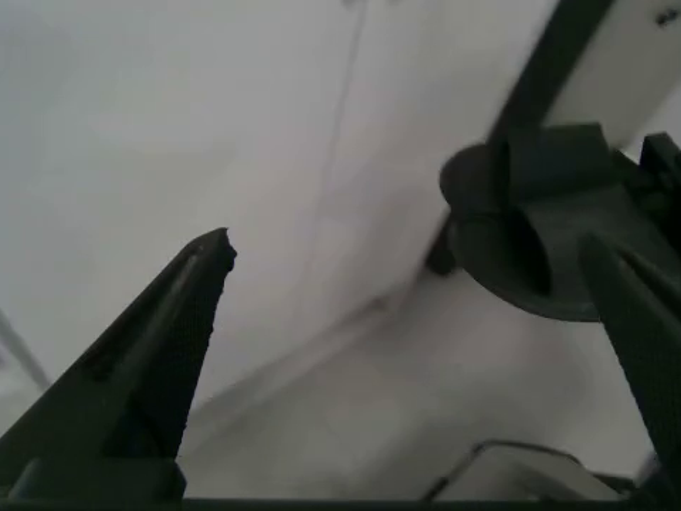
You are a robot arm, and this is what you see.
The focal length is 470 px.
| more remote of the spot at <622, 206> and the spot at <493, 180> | the spot at <493, 180> |
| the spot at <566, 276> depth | 0.303 metres |
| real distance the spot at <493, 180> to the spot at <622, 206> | 0.100 metres |
